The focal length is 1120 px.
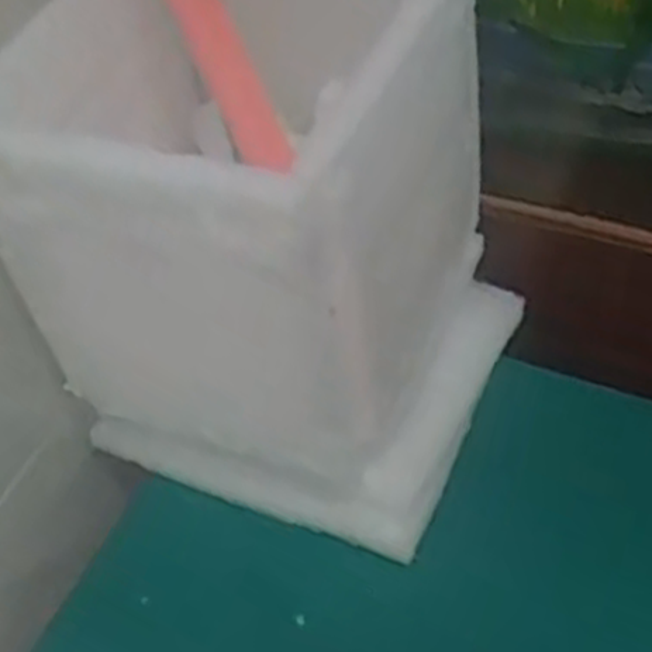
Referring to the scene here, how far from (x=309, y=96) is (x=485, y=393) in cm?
25.6

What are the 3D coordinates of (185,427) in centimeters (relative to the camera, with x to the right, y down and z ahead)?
(-8.7, 6.3, 69.8)

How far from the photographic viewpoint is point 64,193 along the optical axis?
57.1 centimetres

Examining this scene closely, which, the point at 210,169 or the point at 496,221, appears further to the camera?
the point at 496,221

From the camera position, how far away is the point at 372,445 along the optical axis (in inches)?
25.87

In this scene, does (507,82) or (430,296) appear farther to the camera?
(507,82)

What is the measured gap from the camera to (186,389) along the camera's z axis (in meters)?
0.663

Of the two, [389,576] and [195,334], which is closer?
[195,334]

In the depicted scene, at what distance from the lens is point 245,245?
0.549 m

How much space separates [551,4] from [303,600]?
41.5 centimetres

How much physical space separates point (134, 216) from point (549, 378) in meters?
0.353

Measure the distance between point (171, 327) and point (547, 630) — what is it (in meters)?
0.301

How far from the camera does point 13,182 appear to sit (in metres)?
0.577

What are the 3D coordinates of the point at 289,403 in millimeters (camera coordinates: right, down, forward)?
(-21, 44, 640)

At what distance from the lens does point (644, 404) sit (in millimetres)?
768

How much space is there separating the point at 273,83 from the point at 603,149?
276 millimetres

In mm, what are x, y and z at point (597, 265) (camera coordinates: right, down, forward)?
(185, -41, 754)

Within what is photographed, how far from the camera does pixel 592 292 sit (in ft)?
2.538

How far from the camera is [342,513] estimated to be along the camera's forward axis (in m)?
0.714

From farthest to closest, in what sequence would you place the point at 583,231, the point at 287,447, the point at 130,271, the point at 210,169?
the point at 583,231, the point at 287,447, the point at 130,271, the point at 210,169

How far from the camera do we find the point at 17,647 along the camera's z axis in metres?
0.750

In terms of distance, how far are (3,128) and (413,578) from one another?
0.367m

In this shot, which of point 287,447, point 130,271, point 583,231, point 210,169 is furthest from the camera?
point 583,231
